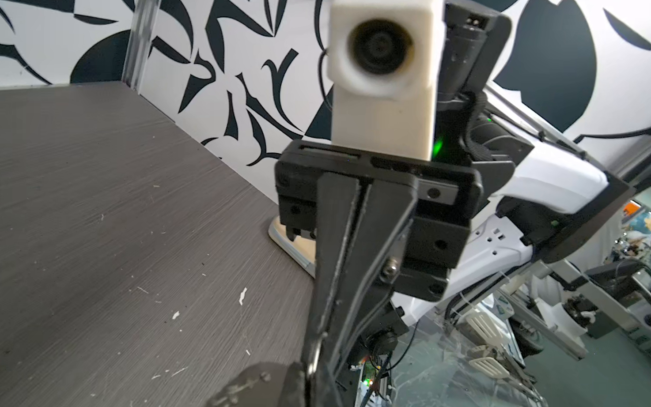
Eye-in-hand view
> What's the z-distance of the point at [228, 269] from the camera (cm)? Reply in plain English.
The point at [228, 269] sits 50.5 centimetres from the camera.
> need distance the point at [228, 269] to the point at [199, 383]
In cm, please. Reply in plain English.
distance from the point at [228, 269] to the point at [199, 383] is roughly 18.2 centimetres
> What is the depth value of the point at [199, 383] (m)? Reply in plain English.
In this image, the depth of the point at [199, 383] is roughly 0.355 metres.
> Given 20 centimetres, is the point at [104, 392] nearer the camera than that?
No
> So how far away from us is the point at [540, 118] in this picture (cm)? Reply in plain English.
Relative to the camera, the point at [540, 118] sits at a depth of 59.1 centimetres.
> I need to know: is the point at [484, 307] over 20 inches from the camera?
Yes
